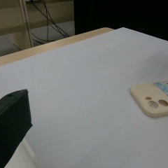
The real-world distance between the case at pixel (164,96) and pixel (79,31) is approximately 1348 mm.
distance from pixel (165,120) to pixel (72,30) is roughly 2409 mm
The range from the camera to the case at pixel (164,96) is 285 mm.
